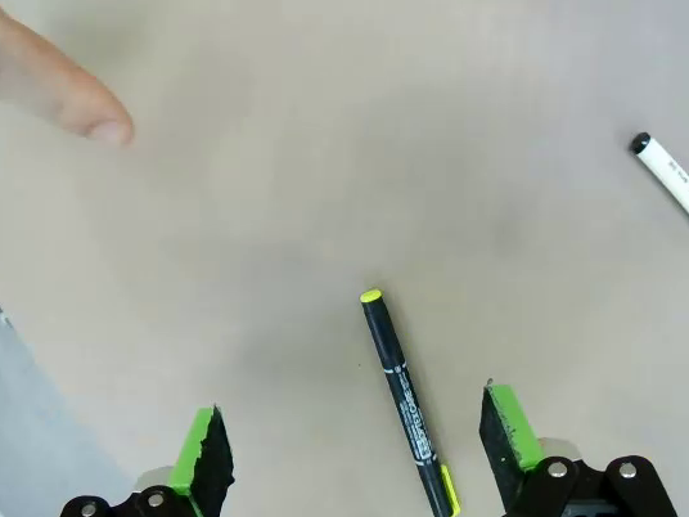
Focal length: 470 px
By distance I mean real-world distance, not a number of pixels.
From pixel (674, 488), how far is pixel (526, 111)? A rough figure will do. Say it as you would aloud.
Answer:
Twenty-one centimetres.
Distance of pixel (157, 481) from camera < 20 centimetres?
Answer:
Yes.
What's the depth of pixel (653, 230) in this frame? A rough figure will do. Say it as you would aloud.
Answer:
Sixteen centimetres.
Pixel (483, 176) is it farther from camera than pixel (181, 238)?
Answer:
No.
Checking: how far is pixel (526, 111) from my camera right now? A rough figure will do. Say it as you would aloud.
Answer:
Sixteen centimetres.
